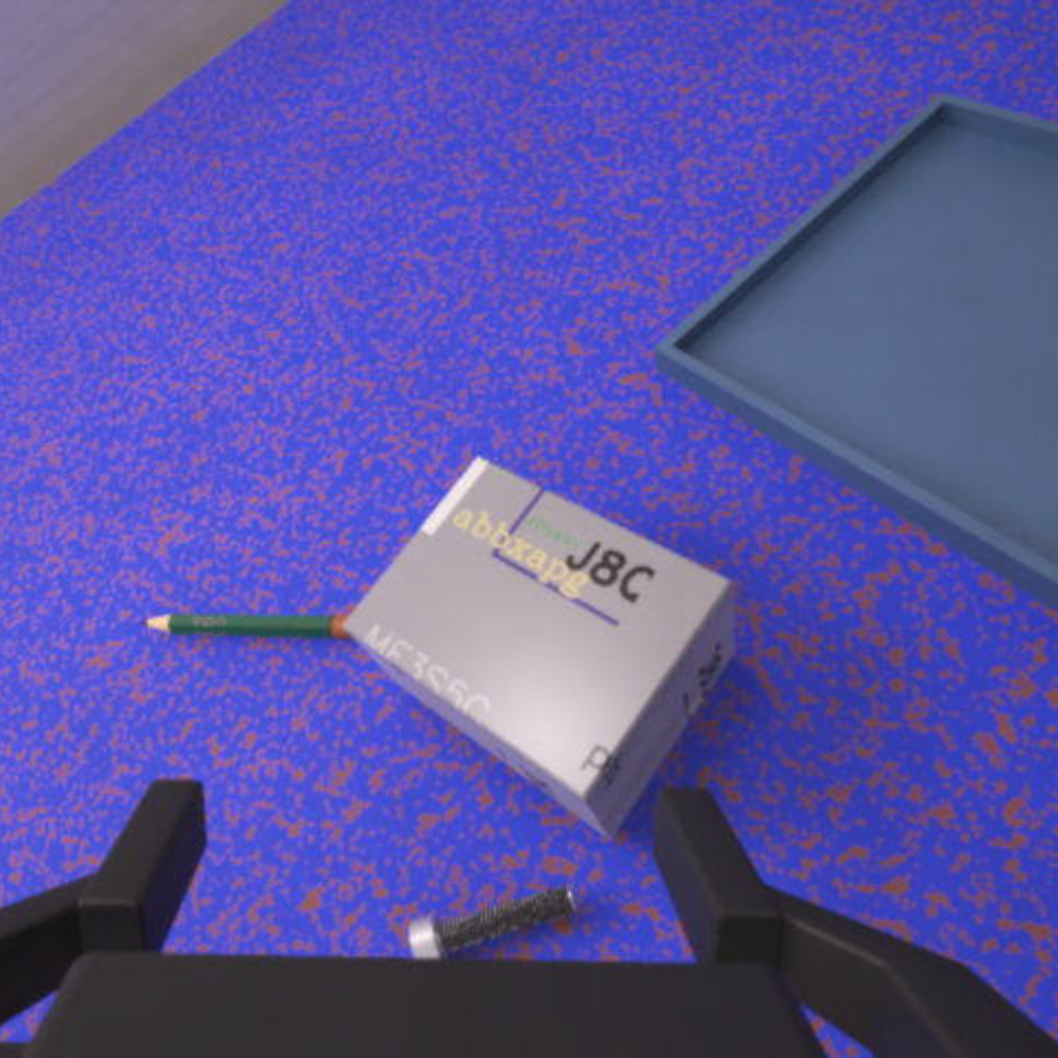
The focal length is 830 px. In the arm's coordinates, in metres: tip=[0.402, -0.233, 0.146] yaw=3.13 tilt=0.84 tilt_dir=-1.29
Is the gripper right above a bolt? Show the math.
Bolt: at (488, 922)
Spot straight below the gripper: (547, 901)
Gap right in the image ≈ -0.016 m
Gap up in the image ≈ -0.004 m
Image right, in the arm's axes = (cos(yaw), sin(yaw)) = (cos(3.13), sin(3.13)) = (-1.000, 0.012)
Image up, in the arm's axes = (-sin(yaw), cos(yaw)) = (-0.012, -1.000)
Move = gap right × image right + gap up × image up = -0.016 × (-1.000, 0.012) + (-0.004) × (-0.012, -1.000) = (0.016, 0.004) m
Goal = tip + move = (0.402, -0.233) + (0.016, 0.004) = (0.418, -0.229) m
Length of the move = √(0.016² + 0.004²) = 0.016 m
Lined up (within 0.02 m)? 0.016 < 0.02, so yes
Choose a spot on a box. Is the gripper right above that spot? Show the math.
Box: at (549, 638)
Spot straight below the gripper: (547, 901)
Gap right in the image ≈ 0.011 m
Gap up in the image ≈ 0.056 m
Image right, in the arm's axes = (cos(yaw), sin(yaw)) = (cos(3.13), sin(3.13)) = (-1.000, 0.012)
Image up, in the arm's axes = (-sin(yaw), cos(yaw)) = (-0.012, -1.000)
Move = gap right × image right + gap up × image up = 0.011 × (-1.000, 0.012) + 0.056 × (-0.012, -1.000) = (-0.012, -0.056) m
Goal = tip + move = (0.402, -0.233) + (-0.012, -0.056) = (0.390, -0.289) m
Length of the move = √((-0.012)² + (-0.056)²) = 0.057 m
Lined up (within 0.02 m)? 0.057 ≥ 0.02, so no
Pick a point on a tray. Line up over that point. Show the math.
Tray: at (951, 347)
Spot straight below the gripper: (547, 901)
Gap right in the image ≈ 0.138 m
Gap up in the image ≈ 0.161 m
Image right, in the arm's axes = (cos(yaw), sin(yaw)) = (cos(3.13), sin(3.13)) = (-1.000, 0.012)
Image up, in the arm's axes = (-sin(yaw), cos(yaw)) = (-0.012, -1.000)
Move = gap right × image right + gap up × image up = 0.138 × (-1.000, 0.012) + 0.161 × (-0.012, -1.000) = (-0.140, -0.159) m
Goal = tip + move = (0.402, -0.233) + (-0.140, -0.159) = (0.262, -0.392) m
Length of the move = √((-0.140)² + (-0.159)²) = 0.212 m
Already lined up (within 0.02 m)? 0.212 ≥ 0.02, so no
